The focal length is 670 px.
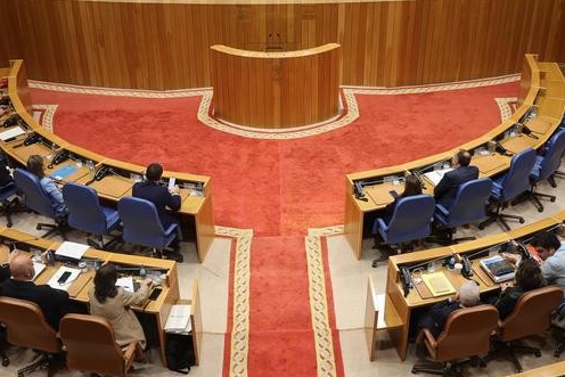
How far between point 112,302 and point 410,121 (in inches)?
267

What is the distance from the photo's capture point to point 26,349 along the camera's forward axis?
6.57m

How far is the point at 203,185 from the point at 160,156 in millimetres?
2453

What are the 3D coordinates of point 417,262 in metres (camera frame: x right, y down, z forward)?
(1.28, 0.70, 6.33)

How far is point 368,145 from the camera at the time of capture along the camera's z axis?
10.2 m

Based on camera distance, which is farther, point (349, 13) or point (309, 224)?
point (349, 13)

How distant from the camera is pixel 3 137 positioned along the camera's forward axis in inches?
353

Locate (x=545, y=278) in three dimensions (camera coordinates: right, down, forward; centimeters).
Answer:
(236, 81, 596)

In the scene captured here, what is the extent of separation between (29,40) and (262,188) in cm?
584

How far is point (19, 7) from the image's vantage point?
11981 millimetres

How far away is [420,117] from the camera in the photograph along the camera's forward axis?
11.1 metres

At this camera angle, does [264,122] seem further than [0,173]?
Yes

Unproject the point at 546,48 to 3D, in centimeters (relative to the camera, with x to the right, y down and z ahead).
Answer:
(507, -269, 1278)

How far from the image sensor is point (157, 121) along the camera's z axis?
36.1 ft

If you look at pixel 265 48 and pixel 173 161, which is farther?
pixel 265 48

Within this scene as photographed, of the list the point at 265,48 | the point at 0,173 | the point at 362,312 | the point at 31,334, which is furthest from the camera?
the point at 265,48

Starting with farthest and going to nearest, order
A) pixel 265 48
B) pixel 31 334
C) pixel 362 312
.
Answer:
pixel 265 48 → pixel 362 312 → pixel 31 334

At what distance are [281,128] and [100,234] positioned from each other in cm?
396

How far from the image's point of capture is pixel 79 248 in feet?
21.5

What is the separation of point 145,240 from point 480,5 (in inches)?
304

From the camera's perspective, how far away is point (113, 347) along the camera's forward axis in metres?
5.49

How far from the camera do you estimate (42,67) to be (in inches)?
485

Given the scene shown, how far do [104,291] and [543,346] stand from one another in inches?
165
